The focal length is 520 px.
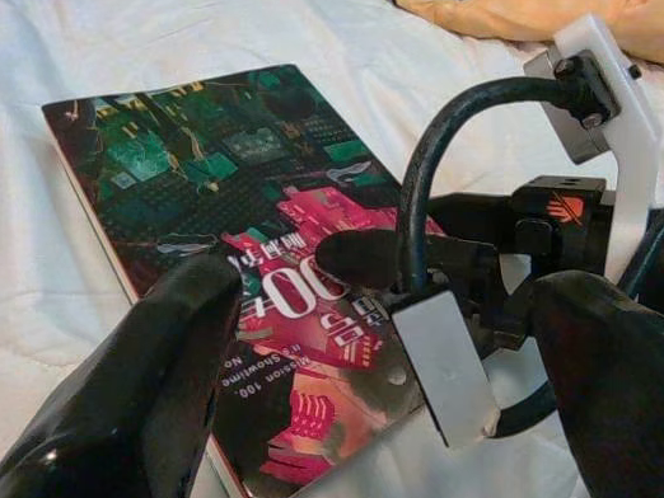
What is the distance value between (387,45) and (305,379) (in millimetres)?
259

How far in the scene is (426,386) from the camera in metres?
0.116

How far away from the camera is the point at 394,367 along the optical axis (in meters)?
0.200

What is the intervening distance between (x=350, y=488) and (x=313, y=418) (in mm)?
36

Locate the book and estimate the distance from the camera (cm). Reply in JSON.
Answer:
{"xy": [207, 161], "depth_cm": 24.2}

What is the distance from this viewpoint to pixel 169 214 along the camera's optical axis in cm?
21.9

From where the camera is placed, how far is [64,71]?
0.286 meters

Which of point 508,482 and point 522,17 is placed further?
point 522,17

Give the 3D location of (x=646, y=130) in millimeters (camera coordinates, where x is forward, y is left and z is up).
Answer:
(147, -93, 35)

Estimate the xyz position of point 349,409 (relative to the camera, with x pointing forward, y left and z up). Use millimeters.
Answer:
(187, -6, -58)

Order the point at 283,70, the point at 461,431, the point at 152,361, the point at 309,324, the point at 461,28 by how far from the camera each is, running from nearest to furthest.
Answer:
the point at 152,361 < the point at 461,431 < the point at 309,324 < the point at 283,70 < the point at 461,28

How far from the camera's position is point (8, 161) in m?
0.239

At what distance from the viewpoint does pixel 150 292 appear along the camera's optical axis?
80 millimetres

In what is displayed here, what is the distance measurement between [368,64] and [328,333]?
20.8 cm

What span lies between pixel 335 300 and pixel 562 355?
0.423ft

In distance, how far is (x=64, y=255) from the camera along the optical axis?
0.700ft

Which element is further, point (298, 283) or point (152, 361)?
point (298, 283)

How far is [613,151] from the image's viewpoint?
0.497ft
